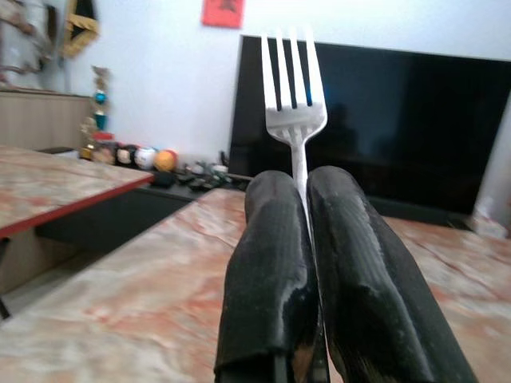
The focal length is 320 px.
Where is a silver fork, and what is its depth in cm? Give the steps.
Pixel: (291, 125)
Endpoints: (266, 123), (326, 118)
Span in the image = sqrt((326 - 266)**2 + (123 - 118)**2) = 60 px
Real span ~ 2.3 cm
Distance = focal length * real span / span in the image = 320 * 2.3 / 60 = 12.3 cm
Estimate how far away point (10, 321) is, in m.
0.293
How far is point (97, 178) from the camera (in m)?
0.827
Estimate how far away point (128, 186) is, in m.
0.823
